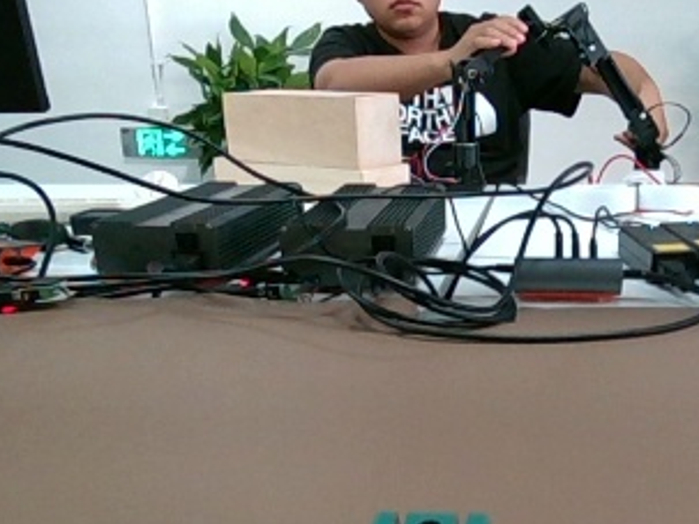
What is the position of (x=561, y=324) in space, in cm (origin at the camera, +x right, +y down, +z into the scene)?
(16.2, 4.7, 66.9)

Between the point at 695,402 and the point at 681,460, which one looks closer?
the point at 681,460

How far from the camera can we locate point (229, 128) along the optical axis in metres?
1.390

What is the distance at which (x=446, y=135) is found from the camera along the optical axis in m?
1.645

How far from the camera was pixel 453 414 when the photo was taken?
516 millimetres

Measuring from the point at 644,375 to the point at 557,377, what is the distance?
0.189 ft

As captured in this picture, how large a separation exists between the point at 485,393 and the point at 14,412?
11.15 inches

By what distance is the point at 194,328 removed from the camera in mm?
711

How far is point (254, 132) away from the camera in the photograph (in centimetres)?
135.9

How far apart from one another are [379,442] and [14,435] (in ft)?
0.681

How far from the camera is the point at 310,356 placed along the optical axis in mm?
634

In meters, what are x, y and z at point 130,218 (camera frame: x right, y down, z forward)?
(-0.198, -0.037, 0.885)

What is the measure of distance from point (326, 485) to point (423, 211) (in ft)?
1.558

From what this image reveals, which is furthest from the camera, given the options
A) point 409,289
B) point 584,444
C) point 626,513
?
point 409,289

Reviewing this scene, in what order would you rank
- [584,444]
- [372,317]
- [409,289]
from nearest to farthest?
[584,444], [409,289], [372,317]

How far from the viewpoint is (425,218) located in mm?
860

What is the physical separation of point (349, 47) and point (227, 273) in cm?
100.6

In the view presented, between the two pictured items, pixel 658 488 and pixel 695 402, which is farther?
pixel 695 402

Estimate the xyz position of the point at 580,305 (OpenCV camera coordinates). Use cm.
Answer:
(18.6, 3.5, 70.8)

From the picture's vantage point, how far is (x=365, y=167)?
1.244 m

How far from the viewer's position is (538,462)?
44.7cm

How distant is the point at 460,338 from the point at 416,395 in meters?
0.111
